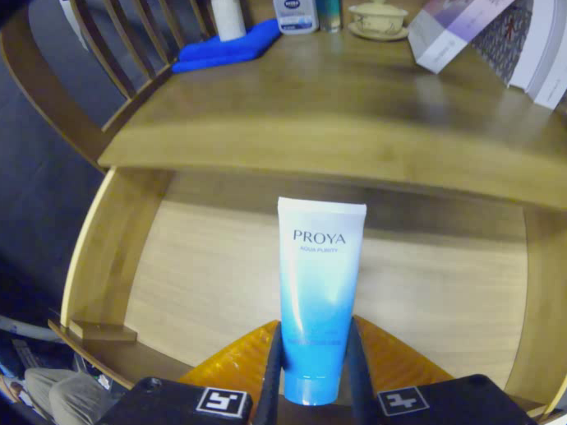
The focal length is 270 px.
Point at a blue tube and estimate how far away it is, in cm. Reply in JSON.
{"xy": [318, 296], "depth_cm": 11.5}
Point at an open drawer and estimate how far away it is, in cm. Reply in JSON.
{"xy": [180, 279], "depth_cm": 26.7}
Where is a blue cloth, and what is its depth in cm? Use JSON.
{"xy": [225, 48], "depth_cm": 27.5}
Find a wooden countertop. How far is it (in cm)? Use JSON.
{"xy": [344, 99], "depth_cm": 22.0}
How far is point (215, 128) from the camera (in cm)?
21.9
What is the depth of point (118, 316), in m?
0.233
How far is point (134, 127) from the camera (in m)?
0.245
